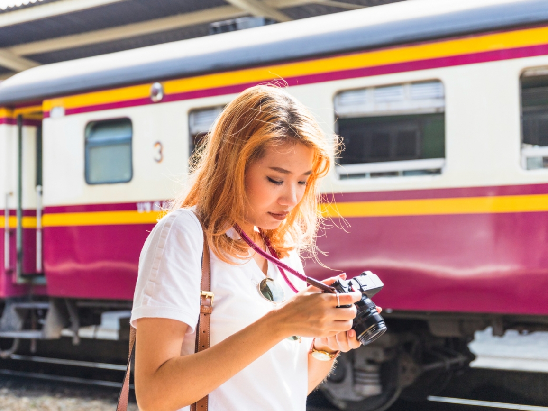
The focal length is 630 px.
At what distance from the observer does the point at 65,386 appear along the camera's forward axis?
6416 mm

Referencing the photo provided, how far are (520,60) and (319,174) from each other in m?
2.88

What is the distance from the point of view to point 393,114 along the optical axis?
456 cm

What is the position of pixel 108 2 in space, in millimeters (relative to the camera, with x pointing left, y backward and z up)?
(2220, -8387, 2726)

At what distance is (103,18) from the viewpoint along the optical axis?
9.51m

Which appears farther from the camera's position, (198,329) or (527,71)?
(527,71)

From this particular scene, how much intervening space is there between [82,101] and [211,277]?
482 centimetres

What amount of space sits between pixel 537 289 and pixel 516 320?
457mm

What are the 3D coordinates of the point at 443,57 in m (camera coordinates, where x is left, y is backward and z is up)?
(-1.14, -4.30, 1.00)

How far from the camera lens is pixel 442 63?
4.30 m

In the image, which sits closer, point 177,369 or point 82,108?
point 177,369

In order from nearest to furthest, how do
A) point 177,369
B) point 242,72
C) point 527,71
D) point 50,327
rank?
1. point 177,369
2. point 527,71
3. point 242,72
4. point 50,327

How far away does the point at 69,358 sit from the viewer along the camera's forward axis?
8152 mm

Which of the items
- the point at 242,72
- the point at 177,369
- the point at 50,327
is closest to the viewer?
the point at 177,369

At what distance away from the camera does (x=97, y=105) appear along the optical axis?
577cm

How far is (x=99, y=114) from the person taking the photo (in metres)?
5.75

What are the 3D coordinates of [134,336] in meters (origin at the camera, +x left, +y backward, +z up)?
(0.34, -1.53, -0.32)

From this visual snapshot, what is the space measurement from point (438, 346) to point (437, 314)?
3.22ft

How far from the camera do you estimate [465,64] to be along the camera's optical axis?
4.24 m

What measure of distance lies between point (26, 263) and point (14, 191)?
2.56 ft

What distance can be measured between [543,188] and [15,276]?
5.11 metres

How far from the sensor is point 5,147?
259 inches

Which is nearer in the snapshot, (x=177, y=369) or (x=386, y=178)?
(x=177, y=369)
